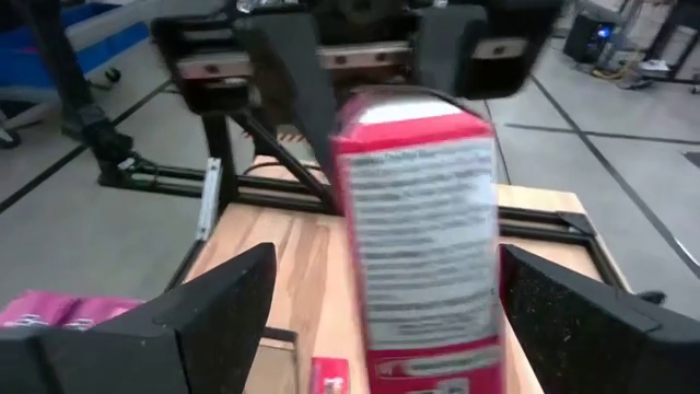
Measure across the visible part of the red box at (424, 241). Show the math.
Real span ~ 3.7 cm
Endpoints: (351, 245), (496, 238)
Apparent span = sqrt((496 - 351)**2 + (245 - 238)**2) = 145 px
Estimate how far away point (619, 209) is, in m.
2.346
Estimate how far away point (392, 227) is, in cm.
8.7
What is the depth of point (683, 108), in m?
3.837
